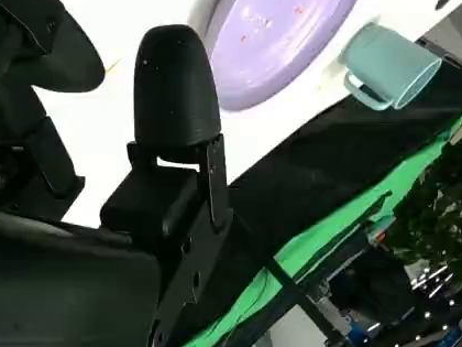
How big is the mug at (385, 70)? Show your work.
True size ≈ 11.8 cm
Opposite edges: (344, 47), (420, 91)
Size in the image = √((420 - 344)² + (91 - 47)²) = 88 px
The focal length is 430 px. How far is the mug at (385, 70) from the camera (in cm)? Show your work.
Depth = focal length · true size / size in the image = 430 · 11.8 / 88 = 57.7 cm
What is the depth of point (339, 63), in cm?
57.7
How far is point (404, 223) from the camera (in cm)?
372.8
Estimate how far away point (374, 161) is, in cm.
96.1
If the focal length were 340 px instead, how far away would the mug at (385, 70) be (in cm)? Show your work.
Depth = focal length · true size / size in the image = 340 · 11.8 / 88 = 45.6 cm
